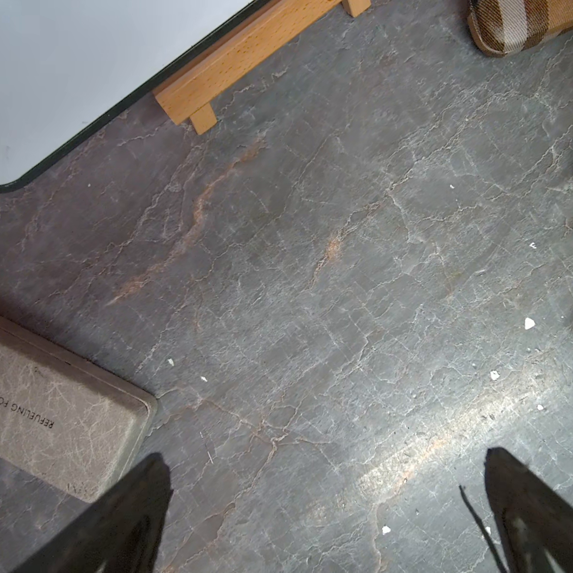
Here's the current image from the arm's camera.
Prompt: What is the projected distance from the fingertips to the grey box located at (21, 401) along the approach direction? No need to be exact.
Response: About 10 centimetres.

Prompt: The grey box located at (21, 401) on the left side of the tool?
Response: yep

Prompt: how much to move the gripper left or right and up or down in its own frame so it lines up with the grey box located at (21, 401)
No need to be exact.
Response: Left: 21 centimetres, down: 8 centimetres.

